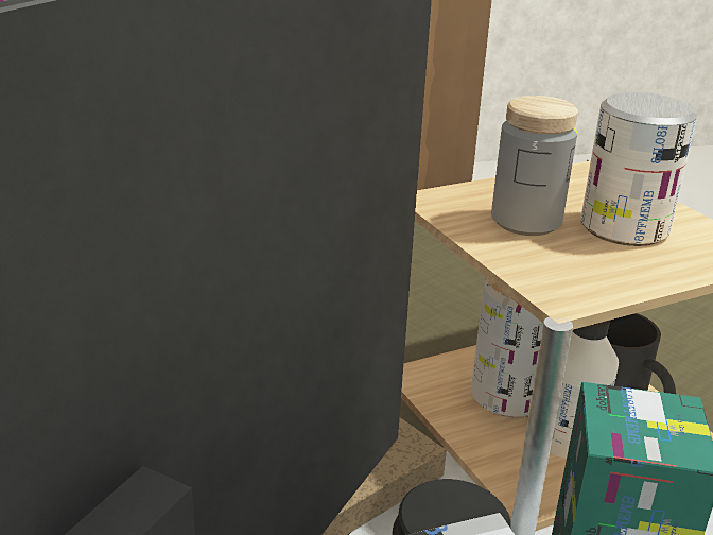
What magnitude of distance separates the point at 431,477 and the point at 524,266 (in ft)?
0.676

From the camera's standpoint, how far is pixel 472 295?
3.443ft

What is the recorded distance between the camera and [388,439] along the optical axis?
629mm

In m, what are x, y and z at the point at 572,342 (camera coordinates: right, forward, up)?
(0.184, 0.746, -0.064)

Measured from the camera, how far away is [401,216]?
0.540 metres

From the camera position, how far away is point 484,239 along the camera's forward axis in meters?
0.724

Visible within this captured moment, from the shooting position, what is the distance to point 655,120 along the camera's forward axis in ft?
2.199

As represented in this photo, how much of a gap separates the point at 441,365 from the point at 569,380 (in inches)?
7.15

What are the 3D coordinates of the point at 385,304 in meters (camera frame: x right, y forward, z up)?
(0.019, 0.554, -0.023)

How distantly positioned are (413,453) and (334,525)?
101 mm

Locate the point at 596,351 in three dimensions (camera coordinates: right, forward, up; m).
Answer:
(0.203, 0.738, -0.071)

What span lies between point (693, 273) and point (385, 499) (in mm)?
305

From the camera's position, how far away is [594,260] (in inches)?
27.45

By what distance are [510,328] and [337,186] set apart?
1.223 feet

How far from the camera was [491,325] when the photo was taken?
31.16 inches

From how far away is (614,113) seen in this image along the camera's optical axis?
686mm

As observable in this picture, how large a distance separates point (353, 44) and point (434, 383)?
50.7 cm

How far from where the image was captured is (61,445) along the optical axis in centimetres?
30.7
